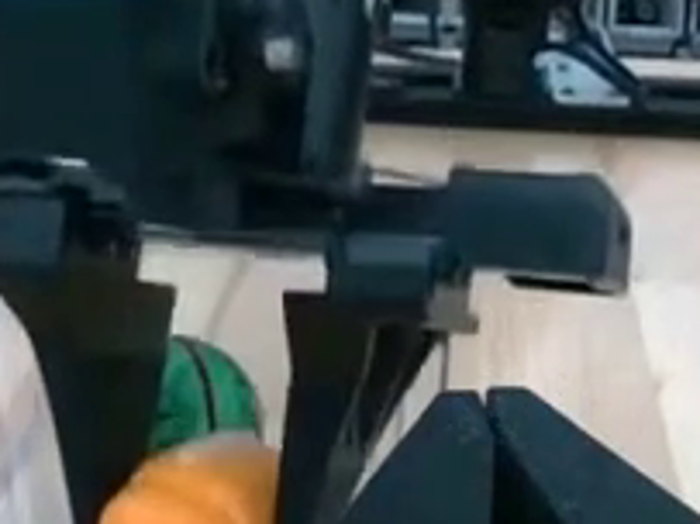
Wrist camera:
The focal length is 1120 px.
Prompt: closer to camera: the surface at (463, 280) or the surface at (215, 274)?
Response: The surface at (463, 280).

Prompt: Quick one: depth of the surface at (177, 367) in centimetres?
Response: 36.5 cm, roughly.

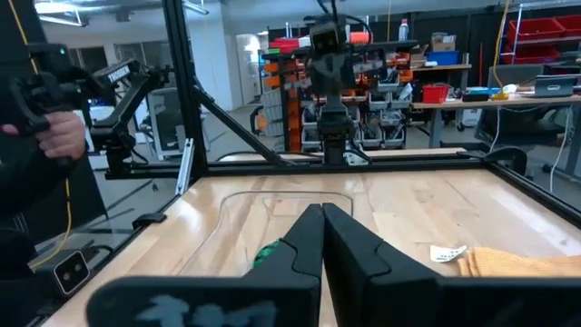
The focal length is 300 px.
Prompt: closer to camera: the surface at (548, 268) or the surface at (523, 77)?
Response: The surface at (548, 268).

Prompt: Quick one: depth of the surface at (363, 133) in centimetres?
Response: 245.8 cm, roughly.

